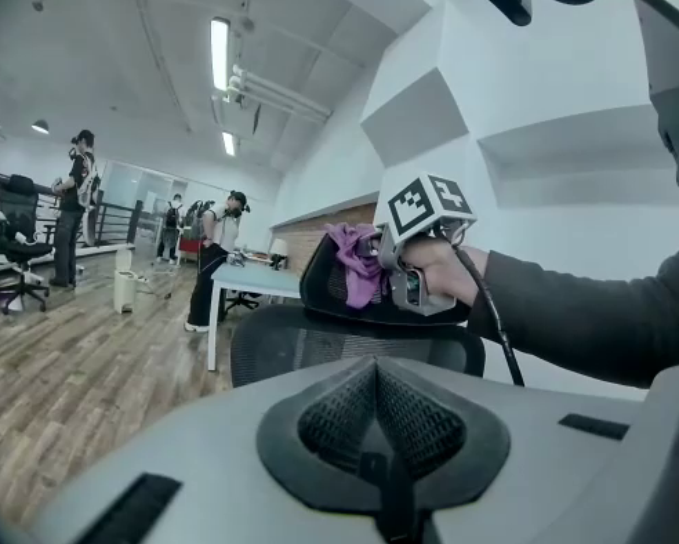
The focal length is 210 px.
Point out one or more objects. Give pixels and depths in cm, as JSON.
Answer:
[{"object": "cloth", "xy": [355, 264], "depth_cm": 34.1}]

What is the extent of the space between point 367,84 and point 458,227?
6.511 feet

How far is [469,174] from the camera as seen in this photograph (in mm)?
440

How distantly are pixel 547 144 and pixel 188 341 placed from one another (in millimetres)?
2697

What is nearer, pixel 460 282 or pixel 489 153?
pixel 460 282

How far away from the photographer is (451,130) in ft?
1.511

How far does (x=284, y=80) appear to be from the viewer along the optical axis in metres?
2.134

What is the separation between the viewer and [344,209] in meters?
1.479

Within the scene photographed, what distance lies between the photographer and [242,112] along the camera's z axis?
2.508 m

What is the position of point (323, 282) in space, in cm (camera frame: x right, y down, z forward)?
(-2.6, 1.7, 33.9)

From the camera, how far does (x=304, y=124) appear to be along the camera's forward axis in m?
2.847

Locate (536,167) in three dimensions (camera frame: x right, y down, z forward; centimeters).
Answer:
(56.2, -29.9, 39.1)

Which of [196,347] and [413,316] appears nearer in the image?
[413,316]

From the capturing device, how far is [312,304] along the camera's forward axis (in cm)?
33.5

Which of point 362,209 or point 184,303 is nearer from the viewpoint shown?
point 362,209

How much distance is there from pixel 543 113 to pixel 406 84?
40.1 centimetres

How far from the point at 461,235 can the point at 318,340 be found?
0.965 ft

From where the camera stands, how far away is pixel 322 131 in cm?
234.8
